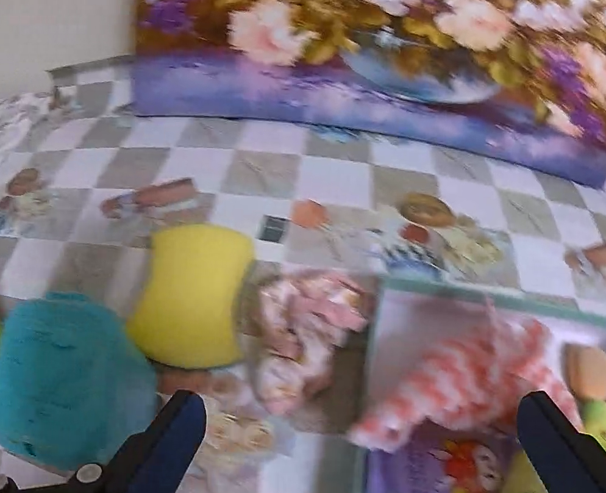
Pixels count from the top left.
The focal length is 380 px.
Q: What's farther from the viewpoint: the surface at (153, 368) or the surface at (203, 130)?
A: The surface at (203, 130)
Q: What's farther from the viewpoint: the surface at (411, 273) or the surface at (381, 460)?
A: The surface at (411, 273)
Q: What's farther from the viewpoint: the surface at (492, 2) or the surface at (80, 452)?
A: The surface at (492, 2)
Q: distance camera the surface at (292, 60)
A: 35.0 centimeters
